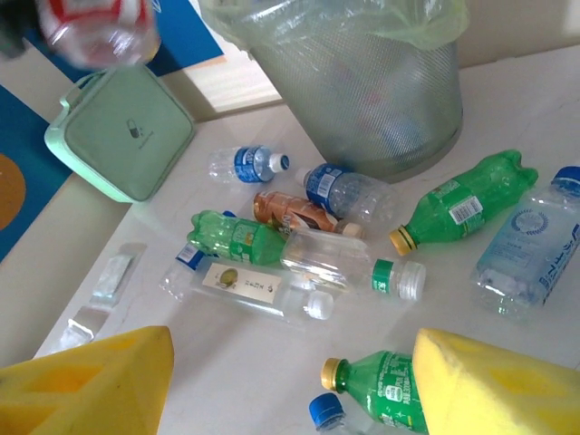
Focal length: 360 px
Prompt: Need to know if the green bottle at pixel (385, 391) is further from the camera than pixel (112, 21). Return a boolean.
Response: true

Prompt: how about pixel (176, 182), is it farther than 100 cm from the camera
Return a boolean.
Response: false

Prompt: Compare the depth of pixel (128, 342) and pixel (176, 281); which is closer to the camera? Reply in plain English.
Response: Pixel (128, 342) is nearer the lens.

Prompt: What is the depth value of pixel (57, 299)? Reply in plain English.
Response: The camera is 75.6 cm from pixel (57, 299).

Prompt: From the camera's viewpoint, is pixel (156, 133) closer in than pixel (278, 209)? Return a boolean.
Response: false

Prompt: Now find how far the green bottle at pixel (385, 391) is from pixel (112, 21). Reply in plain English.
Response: My estimate is 32.9 cm.

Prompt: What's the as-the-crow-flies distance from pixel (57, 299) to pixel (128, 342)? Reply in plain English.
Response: Somewhere around 82.9 cm.

